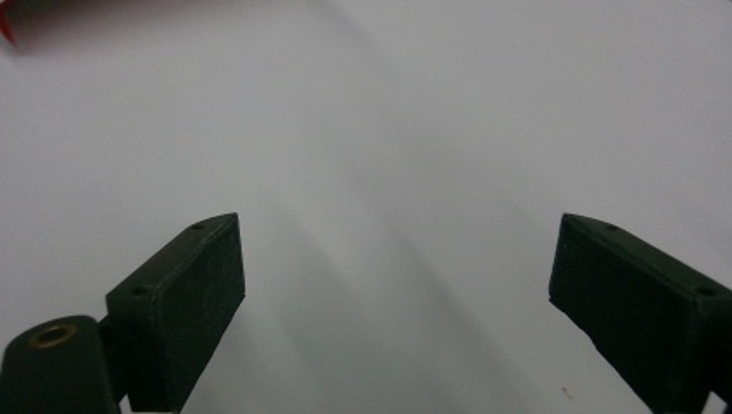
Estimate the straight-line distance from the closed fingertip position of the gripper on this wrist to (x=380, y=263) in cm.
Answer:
2.7

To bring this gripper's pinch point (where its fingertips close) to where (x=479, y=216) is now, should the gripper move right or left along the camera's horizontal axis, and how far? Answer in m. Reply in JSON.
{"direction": "right", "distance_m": 0.037}

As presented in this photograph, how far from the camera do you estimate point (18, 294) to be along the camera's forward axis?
0.352 feet

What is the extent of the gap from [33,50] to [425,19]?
0.174m

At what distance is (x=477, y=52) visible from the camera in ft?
0.647

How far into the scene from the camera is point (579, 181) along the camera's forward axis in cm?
17.2

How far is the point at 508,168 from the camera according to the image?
16.7 cm

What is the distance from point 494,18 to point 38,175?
0.226 metres

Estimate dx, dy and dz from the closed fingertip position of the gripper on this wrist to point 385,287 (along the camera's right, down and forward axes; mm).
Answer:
(-2, 22, 19)

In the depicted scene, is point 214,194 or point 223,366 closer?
point 223,366

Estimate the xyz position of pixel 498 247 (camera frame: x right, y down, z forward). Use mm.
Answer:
(52, 16, 148)

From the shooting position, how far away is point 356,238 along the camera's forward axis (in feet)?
0.449

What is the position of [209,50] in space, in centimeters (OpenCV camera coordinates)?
(-6.7, -6.7, 16.0)

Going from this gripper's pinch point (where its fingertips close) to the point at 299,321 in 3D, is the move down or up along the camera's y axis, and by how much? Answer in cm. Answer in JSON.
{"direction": "down", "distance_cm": 3.0}

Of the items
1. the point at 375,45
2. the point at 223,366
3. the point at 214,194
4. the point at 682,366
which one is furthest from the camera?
the point at 375,45

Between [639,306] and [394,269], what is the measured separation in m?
0.076

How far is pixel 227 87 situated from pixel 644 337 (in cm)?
15.7

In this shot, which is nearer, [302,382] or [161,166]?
[302,382]

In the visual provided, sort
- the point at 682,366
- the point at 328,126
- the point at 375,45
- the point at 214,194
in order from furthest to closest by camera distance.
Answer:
the point at 375,45 > the point at 328,126 > the point at 214,194 > the point at 682,366

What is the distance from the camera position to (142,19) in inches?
6.29

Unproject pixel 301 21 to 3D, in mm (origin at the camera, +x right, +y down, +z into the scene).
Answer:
(-31, -89, 180)

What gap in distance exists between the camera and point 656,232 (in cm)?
16.9

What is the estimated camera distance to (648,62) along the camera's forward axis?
22.7 cm

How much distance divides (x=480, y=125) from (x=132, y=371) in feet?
0.527

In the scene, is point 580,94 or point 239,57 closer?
point 239,57

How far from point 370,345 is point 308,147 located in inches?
3.08

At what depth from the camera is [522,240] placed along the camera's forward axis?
15.2 cm
